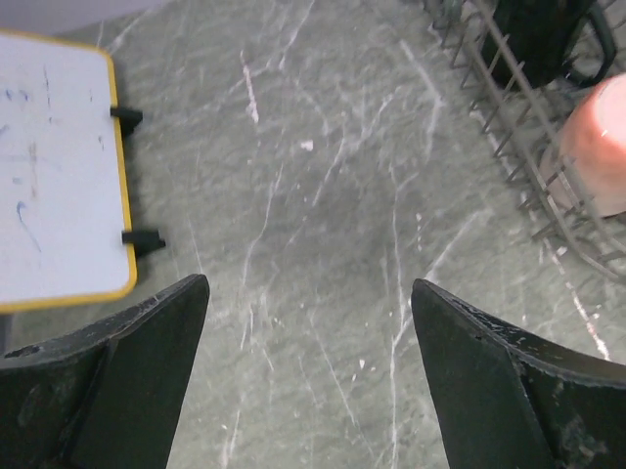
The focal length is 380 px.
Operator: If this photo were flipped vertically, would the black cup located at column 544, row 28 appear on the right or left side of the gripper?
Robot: Right
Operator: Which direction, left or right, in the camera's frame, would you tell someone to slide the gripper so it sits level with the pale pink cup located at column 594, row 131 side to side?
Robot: Right
